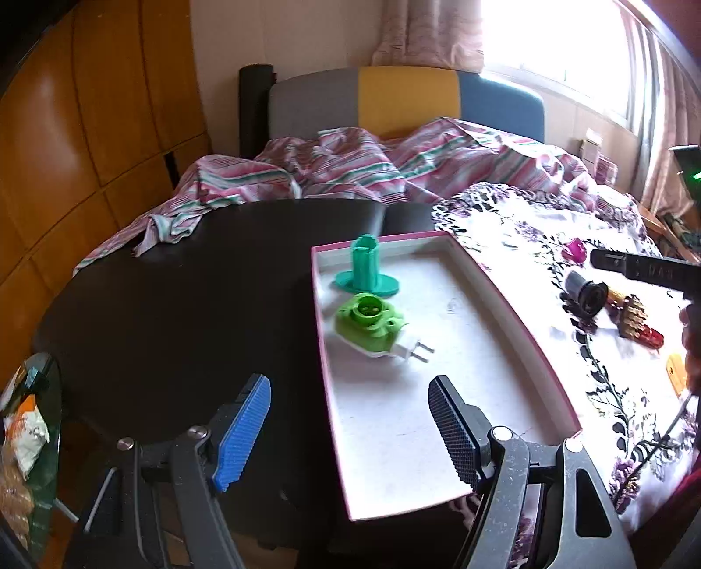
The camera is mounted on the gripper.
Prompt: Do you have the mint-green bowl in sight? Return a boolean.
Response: False

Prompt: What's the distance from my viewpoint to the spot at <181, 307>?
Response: Maybe 13.0 inches.

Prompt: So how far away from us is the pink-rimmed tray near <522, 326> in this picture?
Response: It's 8.7 inches away.

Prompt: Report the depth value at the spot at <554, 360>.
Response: Maybe 8.9 inches.

